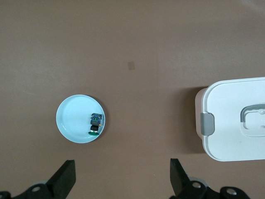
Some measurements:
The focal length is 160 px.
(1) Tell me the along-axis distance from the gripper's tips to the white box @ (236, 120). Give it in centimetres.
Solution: 28.8
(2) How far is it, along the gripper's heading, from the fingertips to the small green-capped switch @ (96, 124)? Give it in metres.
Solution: 0.417
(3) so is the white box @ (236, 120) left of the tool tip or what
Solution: No
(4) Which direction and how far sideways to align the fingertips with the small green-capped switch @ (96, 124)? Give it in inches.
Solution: left 5.0
